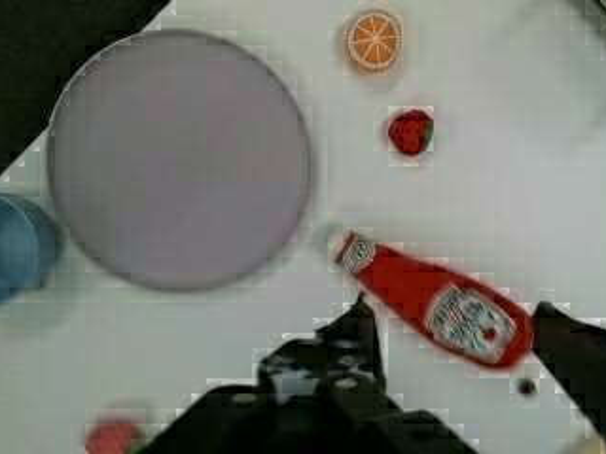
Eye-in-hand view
distance the surface at x=231, y=324 and the Ketchup @ x=436, y=307
Use cm.
19.5

Depth of the Ketchup @ x=436, y=307 from the viewer? Use cm.
50.8

How far back from the lens is the surface at x=377, y=239? Use cm.
55.6

